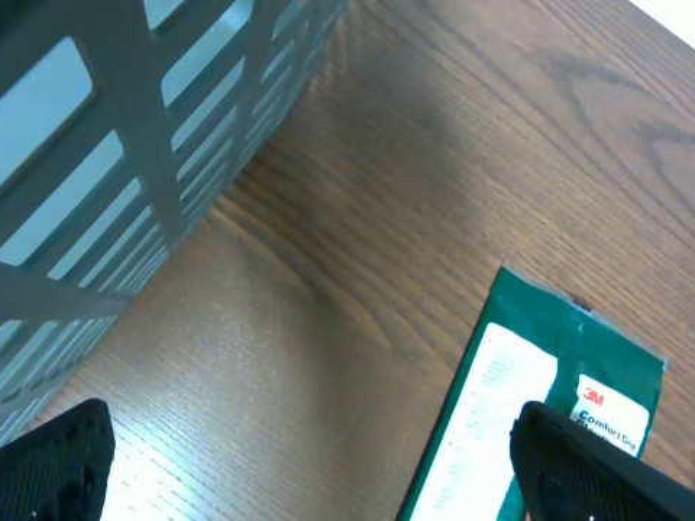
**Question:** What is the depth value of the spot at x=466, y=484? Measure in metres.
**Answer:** 0.287 metres.

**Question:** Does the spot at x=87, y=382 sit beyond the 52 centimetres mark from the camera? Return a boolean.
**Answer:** False

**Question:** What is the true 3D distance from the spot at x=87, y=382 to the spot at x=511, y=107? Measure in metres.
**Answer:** 0.335 metres.

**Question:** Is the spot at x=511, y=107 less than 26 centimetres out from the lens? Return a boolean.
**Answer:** False

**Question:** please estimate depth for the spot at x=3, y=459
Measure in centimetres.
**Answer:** 6.4 centimetres.

